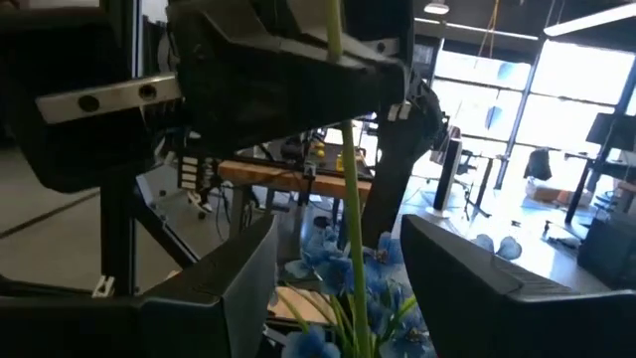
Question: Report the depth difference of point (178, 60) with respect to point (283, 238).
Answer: Around -93.7 inches.

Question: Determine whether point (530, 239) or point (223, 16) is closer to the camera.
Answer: Point (223, 16).

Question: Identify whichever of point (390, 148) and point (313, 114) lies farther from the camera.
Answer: Point (390, 148).

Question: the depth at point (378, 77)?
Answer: Around 3.4 inches.

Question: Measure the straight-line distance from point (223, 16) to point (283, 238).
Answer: Around 96.6 inches.

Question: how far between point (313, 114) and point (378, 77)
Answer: Around 0.9 inches.

